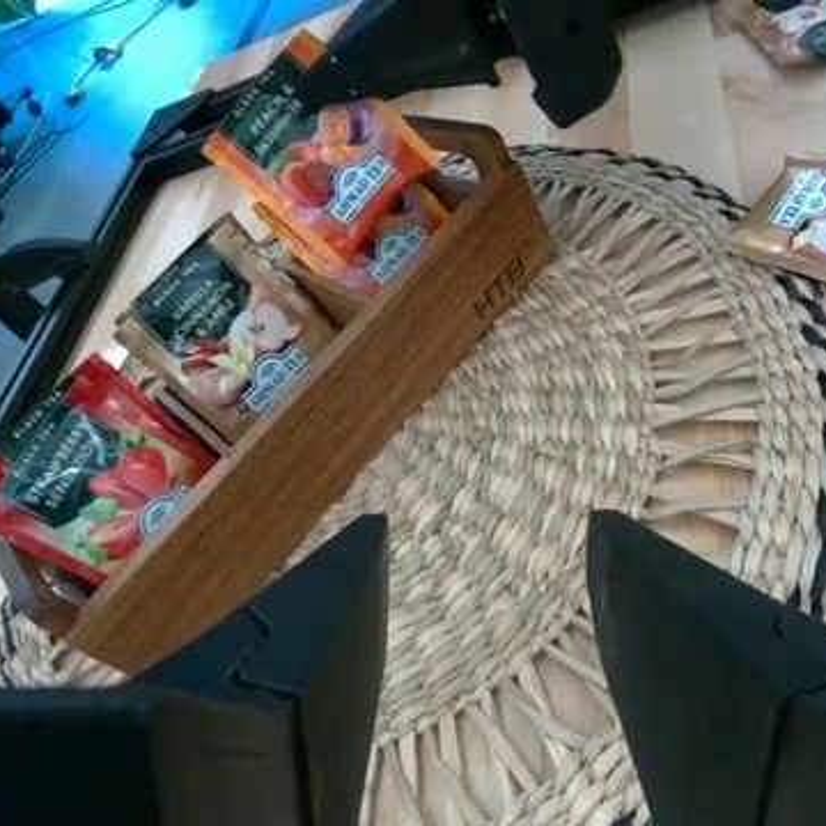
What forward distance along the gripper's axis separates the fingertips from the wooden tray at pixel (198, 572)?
about 135 millimetres
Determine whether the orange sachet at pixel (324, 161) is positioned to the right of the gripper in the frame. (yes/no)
no
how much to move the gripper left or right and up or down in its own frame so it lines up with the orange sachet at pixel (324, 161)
left by 51 millimetres, up by 51 millimetres
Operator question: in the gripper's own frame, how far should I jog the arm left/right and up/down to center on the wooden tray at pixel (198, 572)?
left by 92 millimetres, down by 87 millimetres
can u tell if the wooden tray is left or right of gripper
left
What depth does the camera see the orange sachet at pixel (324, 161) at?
about 301 millimetres
